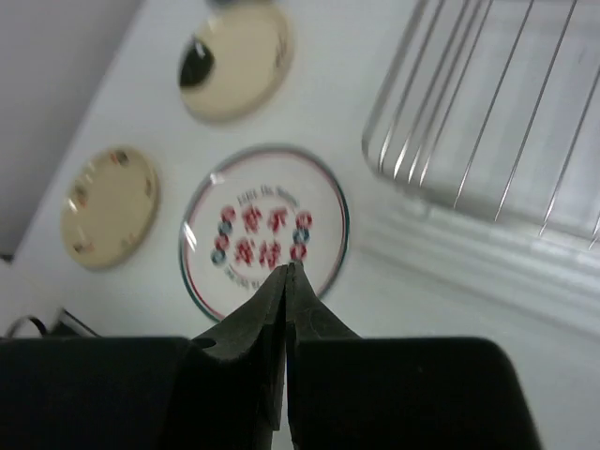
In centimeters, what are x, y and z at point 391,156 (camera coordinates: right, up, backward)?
(8.1, 6.4, -33.4)

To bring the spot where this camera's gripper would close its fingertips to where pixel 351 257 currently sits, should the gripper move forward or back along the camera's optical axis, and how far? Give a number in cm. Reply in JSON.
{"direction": "forward", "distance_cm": 17.4}

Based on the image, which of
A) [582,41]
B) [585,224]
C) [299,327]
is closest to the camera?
[299,327]

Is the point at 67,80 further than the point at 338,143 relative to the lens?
Yes

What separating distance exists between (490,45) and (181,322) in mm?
391

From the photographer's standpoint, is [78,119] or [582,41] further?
[78,119]

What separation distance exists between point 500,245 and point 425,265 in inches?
2.26

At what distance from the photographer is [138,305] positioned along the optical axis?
15.88 inches

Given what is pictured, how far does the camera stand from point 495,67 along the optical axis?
0.318 meters

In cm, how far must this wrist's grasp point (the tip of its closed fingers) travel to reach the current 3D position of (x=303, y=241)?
19.5

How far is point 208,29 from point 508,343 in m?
0.483

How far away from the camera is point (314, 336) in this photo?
0.262 ft

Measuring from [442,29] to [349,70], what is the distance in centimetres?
9.4

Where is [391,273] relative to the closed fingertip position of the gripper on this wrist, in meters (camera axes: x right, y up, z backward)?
(0.079, -0.019, -0.158)

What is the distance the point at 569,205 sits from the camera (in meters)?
0.269

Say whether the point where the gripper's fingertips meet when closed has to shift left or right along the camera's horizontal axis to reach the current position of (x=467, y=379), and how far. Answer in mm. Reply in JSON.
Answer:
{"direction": "right", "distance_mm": 19}

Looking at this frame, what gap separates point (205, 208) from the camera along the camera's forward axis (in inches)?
15.77

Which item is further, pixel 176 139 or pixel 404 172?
pixel 176 139

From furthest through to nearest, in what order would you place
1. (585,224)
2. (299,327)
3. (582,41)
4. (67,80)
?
(67,80) > (582,41) > (585,224) > (299,327)

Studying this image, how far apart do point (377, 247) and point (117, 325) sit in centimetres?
29.7

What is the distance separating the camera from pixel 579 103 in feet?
0.935

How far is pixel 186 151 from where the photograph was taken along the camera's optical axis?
1.430ft

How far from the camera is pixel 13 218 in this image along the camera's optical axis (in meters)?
0.542

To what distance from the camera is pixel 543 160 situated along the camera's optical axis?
28.4 cm

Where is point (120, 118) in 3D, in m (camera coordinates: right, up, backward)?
(-0.247, 0.149, -0.501)

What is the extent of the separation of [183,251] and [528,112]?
34.7cm

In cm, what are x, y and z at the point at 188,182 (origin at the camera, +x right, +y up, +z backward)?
(-12.8, 5.1, -42.0)
